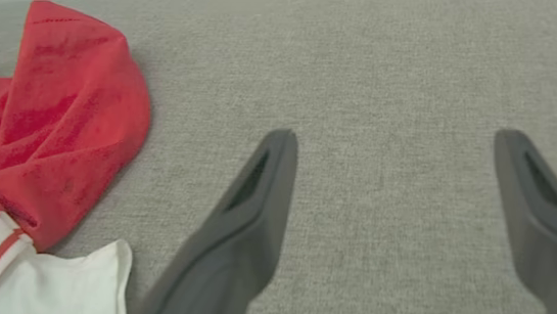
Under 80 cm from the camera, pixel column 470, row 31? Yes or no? yes
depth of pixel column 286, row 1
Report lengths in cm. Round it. 42 cm
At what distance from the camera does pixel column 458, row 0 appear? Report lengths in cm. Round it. 37 cm
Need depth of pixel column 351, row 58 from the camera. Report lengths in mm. 322 mm
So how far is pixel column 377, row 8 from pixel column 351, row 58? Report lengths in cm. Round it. 8 cm
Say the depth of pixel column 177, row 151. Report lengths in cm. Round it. 29 cm
